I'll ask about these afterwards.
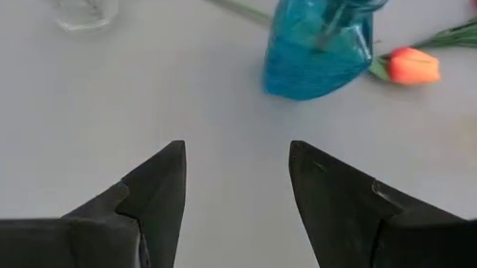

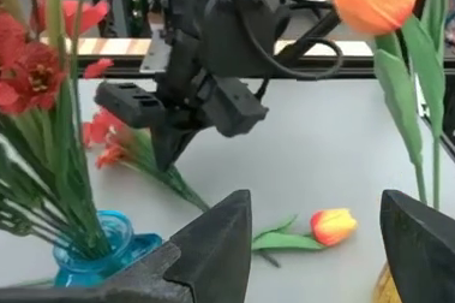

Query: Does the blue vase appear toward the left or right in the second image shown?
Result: Left
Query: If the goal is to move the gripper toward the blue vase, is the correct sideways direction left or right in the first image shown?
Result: Right
